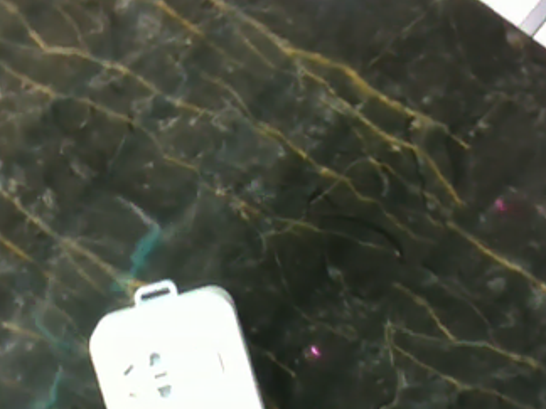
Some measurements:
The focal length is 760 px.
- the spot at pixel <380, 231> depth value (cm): 39
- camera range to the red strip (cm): Not in the image.
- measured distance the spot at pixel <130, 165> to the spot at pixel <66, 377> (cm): 11
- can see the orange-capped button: False.
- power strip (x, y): <174, 369>
